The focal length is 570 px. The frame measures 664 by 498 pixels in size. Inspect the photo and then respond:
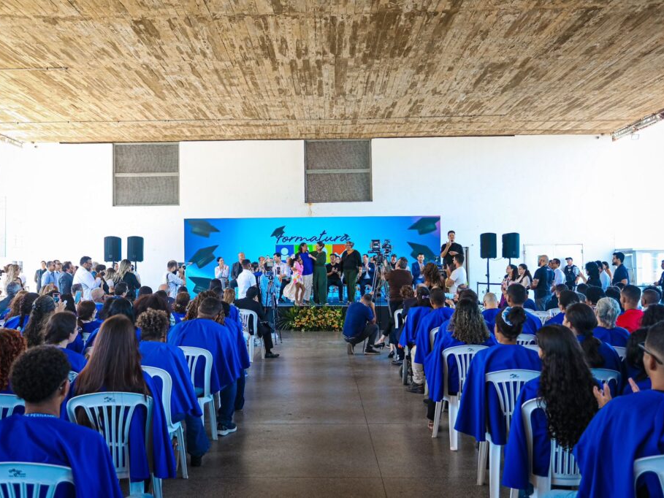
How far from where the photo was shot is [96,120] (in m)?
12.2

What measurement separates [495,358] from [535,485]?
2.64 ft

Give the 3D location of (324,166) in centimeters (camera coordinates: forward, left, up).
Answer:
(1460, 19, 211)

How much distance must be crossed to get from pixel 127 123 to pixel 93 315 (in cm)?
872

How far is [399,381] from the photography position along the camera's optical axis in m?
6.60

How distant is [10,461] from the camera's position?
1790 mm

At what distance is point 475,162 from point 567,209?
2.59 meters

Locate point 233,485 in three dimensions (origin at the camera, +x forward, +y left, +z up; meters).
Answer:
(3.52, 0.61, -1.48)

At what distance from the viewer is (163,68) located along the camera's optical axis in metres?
9.06

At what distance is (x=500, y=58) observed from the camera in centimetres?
890

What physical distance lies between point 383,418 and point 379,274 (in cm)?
750

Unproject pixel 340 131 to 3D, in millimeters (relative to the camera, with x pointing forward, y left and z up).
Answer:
(13690, -208, 2838)

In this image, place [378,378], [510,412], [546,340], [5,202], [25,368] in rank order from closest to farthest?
[25,368]
[546,340]
[510,412]
[378,378]
[5,202]

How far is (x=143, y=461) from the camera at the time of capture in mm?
2659

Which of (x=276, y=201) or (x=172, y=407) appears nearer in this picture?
(x=172, y=407)

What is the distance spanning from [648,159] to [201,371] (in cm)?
1419

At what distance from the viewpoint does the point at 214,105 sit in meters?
11.2

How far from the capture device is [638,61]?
928 cm

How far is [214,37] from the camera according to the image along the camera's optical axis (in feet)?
25.8

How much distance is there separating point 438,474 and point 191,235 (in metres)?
11.5

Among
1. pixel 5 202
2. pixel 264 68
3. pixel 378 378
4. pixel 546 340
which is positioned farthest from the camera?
pixel 5 202

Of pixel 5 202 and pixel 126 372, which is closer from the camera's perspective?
pixel 126 372

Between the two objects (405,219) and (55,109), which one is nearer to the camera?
(55,109)
